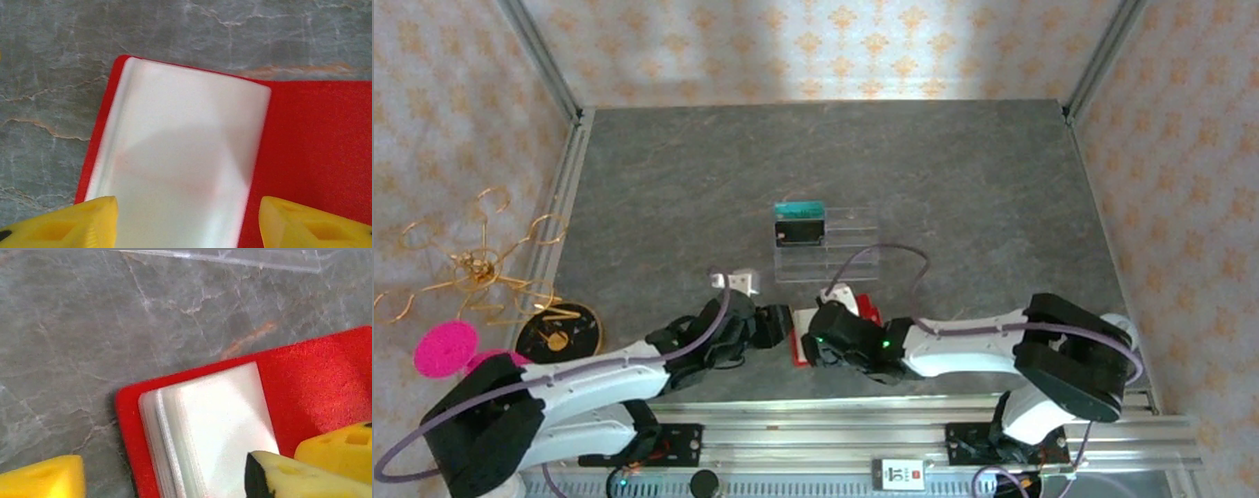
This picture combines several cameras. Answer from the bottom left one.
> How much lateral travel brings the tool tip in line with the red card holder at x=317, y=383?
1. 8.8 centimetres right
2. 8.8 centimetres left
1
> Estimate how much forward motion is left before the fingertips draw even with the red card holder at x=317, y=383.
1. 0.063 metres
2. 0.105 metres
2
